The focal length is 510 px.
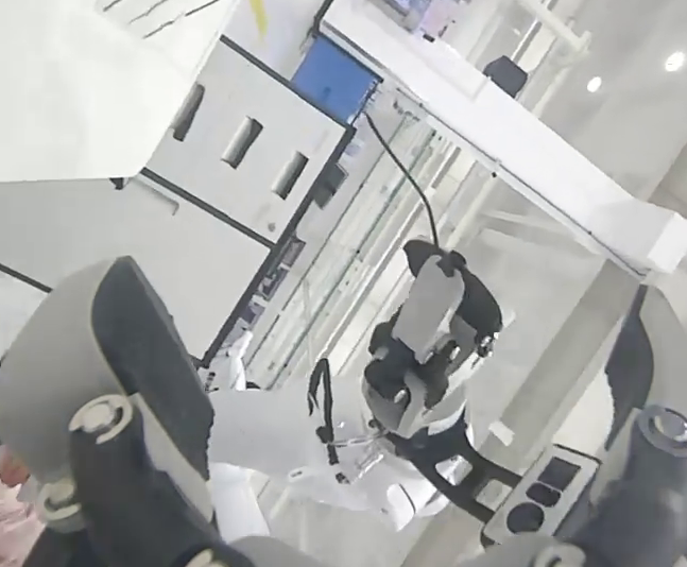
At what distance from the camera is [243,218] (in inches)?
45.66

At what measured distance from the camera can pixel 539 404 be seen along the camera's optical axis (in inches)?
140.79

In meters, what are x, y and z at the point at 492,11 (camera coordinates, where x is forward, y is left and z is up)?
(4.074, -1.336, 2.446)

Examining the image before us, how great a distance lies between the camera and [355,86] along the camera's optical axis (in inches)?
139.52

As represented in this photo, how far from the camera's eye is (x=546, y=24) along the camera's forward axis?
13.067ft

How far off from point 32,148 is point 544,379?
12.520 ft

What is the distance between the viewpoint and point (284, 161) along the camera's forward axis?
1.126m

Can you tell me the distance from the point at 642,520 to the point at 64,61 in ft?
1.283

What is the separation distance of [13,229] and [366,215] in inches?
161.78

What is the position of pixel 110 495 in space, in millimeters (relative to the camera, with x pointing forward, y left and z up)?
(75, 34, -31)

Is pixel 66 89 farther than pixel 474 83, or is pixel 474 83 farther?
pixel 474 83

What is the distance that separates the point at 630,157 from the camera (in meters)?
3.637

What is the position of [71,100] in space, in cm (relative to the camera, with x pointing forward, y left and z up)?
(37.1, 20.2, 13.7)

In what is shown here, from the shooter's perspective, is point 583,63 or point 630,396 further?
point 583,63

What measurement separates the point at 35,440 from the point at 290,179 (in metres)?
1.087

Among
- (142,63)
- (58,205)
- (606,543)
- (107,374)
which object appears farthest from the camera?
(58,205)

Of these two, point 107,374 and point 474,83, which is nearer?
point 107,374

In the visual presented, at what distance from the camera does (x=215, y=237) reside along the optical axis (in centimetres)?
116.1

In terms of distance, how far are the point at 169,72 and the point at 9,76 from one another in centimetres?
26.8

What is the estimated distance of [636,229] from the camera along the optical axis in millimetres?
3128

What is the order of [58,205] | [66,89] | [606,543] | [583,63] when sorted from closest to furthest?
1. [606,543]
2. [66,89]
3. [58,205]
4. [583,63]

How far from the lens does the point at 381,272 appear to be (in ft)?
16.471

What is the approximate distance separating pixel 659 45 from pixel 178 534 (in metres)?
5.005
